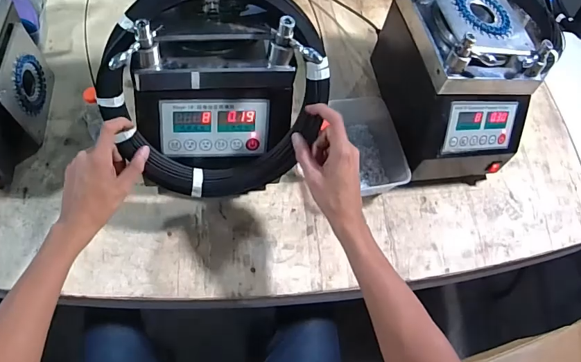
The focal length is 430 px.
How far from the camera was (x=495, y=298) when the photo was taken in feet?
4.952

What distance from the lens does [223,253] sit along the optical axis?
659 mm

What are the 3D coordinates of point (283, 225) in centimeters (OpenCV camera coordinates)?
(-1.0, 7.2, 69.7)

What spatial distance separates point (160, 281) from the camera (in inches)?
24.38

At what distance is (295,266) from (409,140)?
280mm

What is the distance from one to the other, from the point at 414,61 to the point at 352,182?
0.919ft

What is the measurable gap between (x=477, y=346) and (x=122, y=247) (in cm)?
152.9

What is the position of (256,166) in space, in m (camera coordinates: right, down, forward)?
(-0.048, -0.020, 0.594)

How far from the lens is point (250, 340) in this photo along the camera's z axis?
1.327m

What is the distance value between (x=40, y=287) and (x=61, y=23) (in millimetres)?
666

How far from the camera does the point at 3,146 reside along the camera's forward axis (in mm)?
580

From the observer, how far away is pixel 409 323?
0.461 metres

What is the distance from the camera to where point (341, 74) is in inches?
34.18

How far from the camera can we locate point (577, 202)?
831 mm

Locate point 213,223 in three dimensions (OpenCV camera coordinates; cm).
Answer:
(-12.2, 6.9, 67.6)

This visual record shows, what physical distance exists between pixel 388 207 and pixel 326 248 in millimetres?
141

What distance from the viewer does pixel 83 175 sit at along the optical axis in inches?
18.60

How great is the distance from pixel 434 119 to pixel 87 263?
59.2 cm
